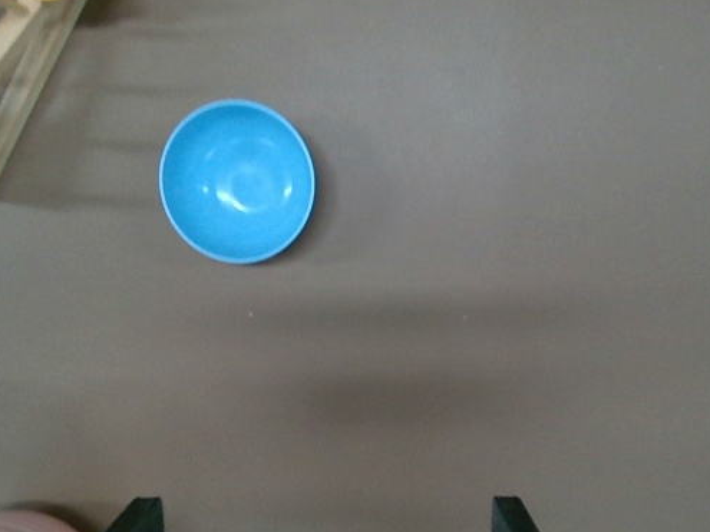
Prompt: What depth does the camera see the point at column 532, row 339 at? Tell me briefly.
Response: Somewhere near 20.3 inches.

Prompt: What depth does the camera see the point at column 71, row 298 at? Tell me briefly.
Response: Somewhere near 22.0 inches.

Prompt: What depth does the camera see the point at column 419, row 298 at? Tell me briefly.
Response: Somewhere near 20.5 inches.

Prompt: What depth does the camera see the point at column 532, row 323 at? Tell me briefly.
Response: Somewhere near 20.2 inches.

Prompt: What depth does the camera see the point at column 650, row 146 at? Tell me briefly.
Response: Somewhere near 19.0 inches.

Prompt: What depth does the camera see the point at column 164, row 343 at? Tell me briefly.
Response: Somewhere near 21.8 inches.

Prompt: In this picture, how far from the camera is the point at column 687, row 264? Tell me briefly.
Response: Estimated at 19.3 inches.

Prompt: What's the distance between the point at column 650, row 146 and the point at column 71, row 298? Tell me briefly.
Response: About 22.2 inches.

